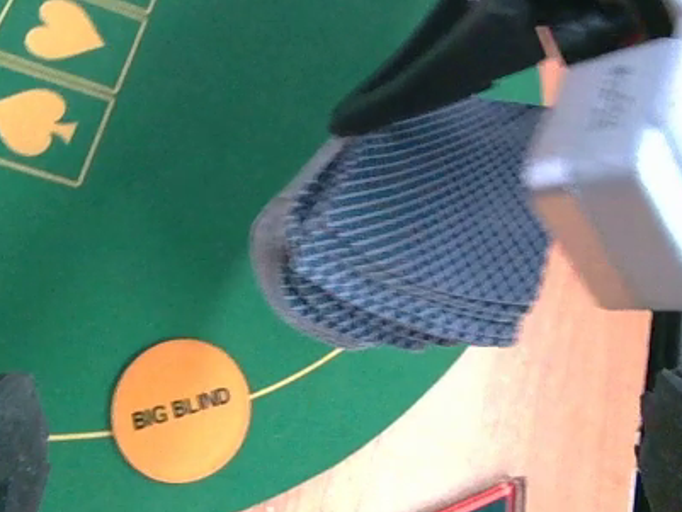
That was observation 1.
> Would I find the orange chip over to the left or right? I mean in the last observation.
left
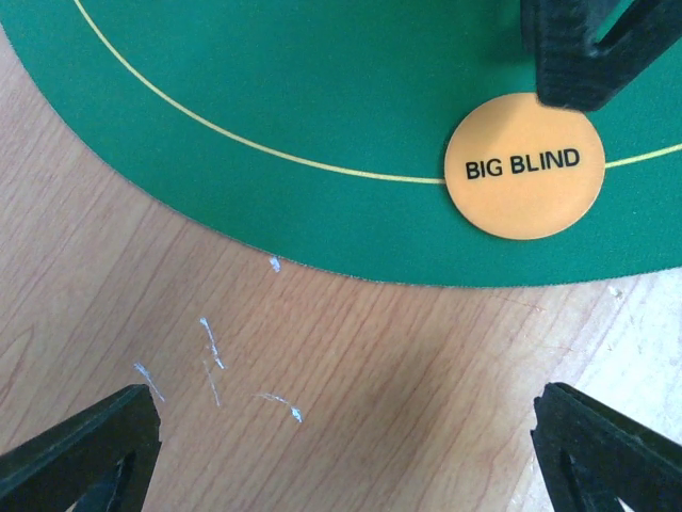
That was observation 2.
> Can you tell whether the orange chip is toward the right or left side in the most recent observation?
right
